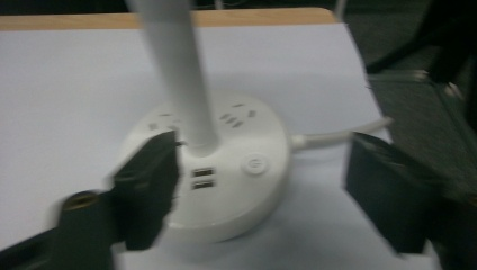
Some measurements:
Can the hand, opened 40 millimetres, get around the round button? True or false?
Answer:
True
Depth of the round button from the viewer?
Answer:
156 millimetres
